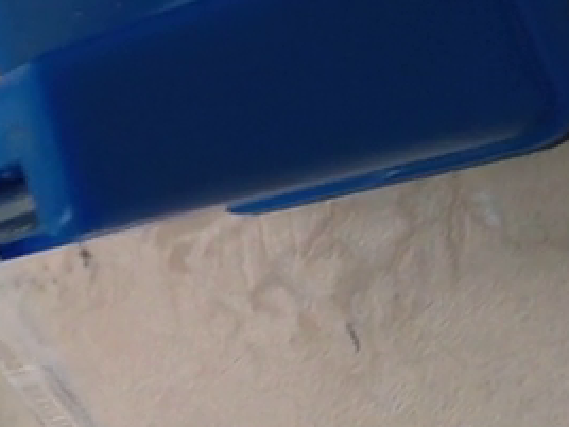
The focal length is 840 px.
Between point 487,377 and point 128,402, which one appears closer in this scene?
point 487,377

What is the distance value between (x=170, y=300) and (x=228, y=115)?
10.6 centimetres

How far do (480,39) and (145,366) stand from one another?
0.119 metres

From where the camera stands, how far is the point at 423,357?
0.422 feet

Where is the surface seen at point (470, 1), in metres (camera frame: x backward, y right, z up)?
(-0.087, 0.018, 0.020)

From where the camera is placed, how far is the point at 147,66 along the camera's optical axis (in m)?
0.064

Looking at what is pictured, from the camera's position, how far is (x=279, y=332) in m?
0.149

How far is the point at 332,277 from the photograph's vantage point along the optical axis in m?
0.137

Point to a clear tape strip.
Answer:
(62, 411)

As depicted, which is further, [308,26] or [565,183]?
[565,183]

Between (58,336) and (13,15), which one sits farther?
(58,336)

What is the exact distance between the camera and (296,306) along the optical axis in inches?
5.69

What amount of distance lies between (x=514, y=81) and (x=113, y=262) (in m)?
0.111

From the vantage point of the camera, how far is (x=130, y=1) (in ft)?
0.274

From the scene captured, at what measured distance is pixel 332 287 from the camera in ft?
0.453

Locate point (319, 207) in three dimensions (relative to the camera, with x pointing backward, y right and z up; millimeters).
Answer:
(-136, 5, 1)

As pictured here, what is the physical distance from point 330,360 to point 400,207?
32mm

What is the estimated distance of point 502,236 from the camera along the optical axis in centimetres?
11.5
